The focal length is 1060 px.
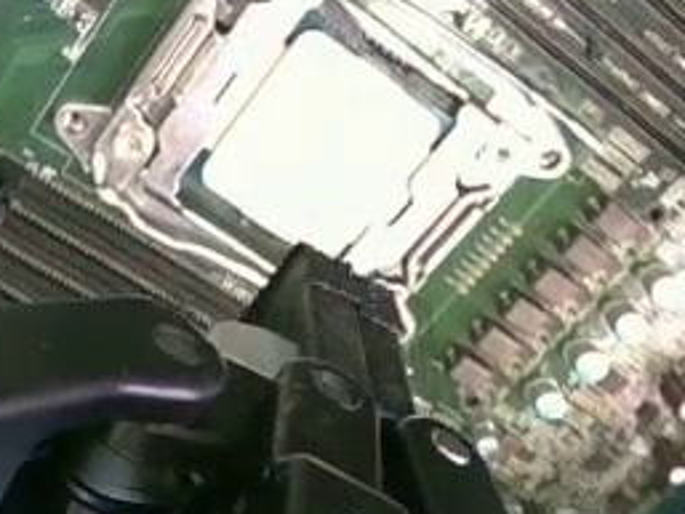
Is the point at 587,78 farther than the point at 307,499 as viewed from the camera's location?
Yes

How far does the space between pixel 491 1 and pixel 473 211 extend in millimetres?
48

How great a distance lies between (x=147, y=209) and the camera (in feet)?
0.811

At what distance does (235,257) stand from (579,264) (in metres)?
0.084

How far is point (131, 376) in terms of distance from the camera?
0.104m

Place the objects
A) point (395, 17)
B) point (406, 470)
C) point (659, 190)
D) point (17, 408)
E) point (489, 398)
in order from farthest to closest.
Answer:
point (489, 398), point (659, 190), point (395, 17), point (406, 470), point (17, 408)

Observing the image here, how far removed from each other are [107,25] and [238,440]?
0.465 ft

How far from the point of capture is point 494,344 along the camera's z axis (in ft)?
0.894

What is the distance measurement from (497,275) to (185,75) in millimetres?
93

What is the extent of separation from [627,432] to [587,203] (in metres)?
0.073

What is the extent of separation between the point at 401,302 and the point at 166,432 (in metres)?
0.160

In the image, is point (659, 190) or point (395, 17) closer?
point (395, 17)

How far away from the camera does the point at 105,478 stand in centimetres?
10.6

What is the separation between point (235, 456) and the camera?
11.4 cm

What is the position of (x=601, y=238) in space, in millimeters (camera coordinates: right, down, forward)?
(63, -4, 266)

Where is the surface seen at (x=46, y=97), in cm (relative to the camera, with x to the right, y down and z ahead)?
(-6.6, -3.6, 23.7)

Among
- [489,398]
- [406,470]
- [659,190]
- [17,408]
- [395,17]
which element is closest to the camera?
[17,408]

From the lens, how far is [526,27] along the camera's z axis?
24.0cm

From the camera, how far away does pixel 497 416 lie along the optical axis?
28.9 cm

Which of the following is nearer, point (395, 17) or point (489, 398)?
point (395, 17)

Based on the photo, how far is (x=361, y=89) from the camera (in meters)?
0.236

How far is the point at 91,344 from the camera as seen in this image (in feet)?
0.343

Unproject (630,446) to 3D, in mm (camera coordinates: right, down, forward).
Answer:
(80, 53, 299)
